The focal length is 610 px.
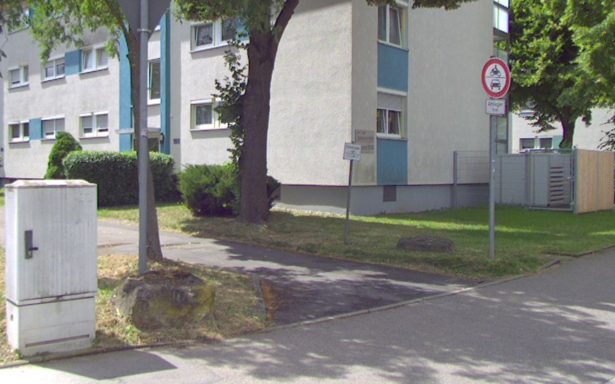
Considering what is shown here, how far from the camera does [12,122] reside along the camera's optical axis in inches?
1136

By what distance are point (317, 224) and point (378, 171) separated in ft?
15.6

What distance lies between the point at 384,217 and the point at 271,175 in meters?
3.03

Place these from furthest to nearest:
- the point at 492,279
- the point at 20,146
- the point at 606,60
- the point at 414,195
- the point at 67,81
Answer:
1. the point at 20,146
2. the point at 67,81
3. the point at 606,60
4. the point at 414,195
5. the point at 492,279

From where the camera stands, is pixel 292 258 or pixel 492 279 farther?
pixel 292 258

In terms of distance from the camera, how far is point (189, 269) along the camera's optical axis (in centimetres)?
752

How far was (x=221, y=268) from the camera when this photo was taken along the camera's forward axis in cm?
806

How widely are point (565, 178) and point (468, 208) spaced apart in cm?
460

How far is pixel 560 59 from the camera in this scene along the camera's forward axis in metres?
35.0

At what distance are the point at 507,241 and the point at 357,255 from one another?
3.05 metres

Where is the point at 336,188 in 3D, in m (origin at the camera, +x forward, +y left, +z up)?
(17.37, -0.75, 0.10)

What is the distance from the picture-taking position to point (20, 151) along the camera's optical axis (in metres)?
28.3

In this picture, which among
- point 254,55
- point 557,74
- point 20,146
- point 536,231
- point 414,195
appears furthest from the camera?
point 557,74

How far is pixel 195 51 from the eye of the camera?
20473 millimetres

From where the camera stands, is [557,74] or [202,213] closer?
[202,213]

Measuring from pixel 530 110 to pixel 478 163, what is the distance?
24329mm

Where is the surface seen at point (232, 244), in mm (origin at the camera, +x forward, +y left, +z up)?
(11266, 1389, -938)

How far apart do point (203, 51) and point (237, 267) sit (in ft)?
42.4

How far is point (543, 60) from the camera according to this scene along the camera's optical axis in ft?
107

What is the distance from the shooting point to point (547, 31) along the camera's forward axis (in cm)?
3283

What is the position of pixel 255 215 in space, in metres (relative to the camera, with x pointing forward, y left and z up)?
(13.11, 1.12, -0.48)

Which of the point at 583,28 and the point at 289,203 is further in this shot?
the point at 583,28

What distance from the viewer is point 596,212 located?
1927 cm
